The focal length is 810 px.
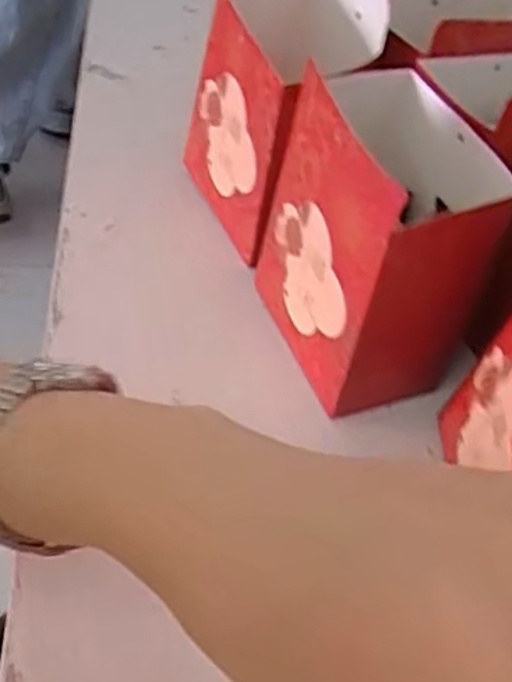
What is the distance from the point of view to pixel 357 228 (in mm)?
338

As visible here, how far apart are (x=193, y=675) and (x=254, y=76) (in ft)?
0.913

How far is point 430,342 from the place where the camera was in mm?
395

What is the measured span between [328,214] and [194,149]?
0.171 meters

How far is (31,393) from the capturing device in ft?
0.814

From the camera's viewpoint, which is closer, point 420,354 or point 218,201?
point 420,354

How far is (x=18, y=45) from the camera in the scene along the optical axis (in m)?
1.280

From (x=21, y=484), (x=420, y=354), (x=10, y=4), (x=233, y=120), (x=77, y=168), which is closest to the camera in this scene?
(x=21, y=484)

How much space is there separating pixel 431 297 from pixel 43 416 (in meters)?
0.197

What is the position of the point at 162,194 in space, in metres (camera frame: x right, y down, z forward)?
(-0.059, -0.093, 0.512)

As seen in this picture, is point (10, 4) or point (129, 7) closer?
point (129, 7)

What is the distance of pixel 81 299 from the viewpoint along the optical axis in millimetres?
472

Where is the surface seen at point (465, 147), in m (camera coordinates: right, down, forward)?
(0.096, -0.089, 0.374)

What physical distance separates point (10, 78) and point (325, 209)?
3.624 ft

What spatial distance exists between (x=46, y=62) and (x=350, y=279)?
1097mm

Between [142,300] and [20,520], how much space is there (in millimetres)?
251

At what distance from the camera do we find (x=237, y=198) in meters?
0.458

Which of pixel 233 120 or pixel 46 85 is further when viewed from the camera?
pixel 46 85

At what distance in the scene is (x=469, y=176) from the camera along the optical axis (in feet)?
1.232

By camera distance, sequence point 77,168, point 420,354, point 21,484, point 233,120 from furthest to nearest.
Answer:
point 77,168 → point 233,120 → point 420,354 → point 21,484

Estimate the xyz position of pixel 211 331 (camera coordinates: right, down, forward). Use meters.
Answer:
(-0.027, -0.006, 0.487)

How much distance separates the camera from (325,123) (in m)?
0.347

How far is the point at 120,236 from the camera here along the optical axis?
484 millimetres
